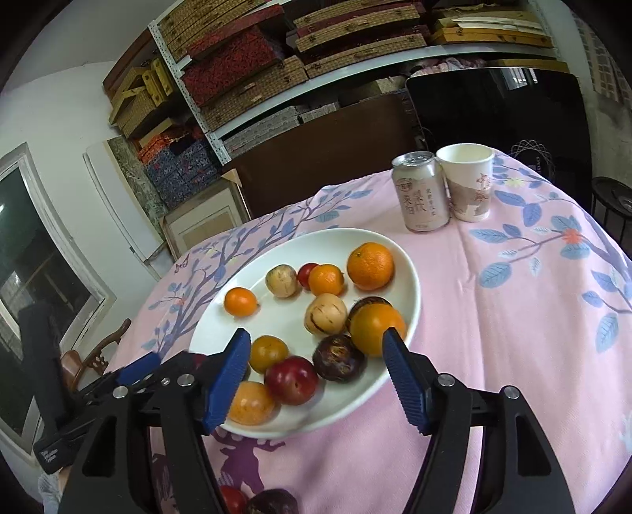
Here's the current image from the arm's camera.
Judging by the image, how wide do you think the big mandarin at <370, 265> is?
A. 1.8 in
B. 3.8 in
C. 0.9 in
A.

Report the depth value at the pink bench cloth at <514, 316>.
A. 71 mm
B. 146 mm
B.

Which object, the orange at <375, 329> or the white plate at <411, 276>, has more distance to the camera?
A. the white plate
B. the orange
A.

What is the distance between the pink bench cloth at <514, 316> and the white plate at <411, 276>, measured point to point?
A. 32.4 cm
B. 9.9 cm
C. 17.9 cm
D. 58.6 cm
B.

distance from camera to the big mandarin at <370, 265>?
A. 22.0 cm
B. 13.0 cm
A.

